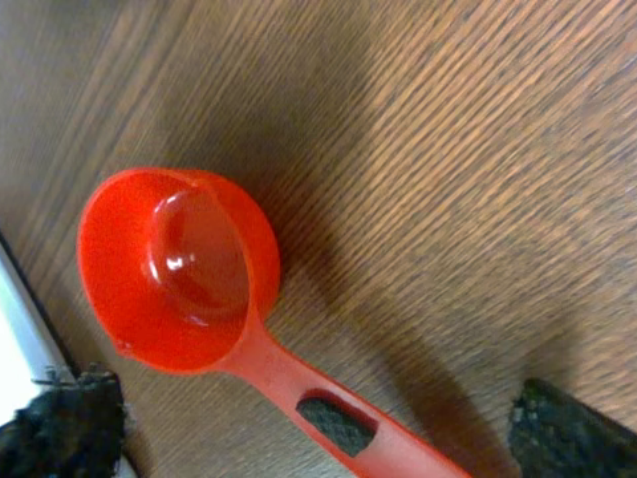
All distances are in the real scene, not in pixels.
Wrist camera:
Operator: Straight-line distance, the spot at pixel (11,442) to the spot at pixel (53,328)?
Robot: 17.6 centimeters.
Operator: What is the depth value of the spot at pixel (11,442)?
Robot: 6.3 centimeters.
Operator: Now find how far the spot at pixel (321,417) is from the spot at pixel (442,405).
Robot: 3.2 centimeters.
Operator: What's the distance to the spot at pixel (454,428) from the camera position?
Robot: 11.2 centimeters.
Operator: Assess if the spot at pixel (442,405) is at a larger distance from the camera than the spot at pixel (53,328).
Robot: No.
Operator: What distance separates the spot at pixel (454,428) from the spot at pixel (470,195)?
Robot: 6.1 centimeters.
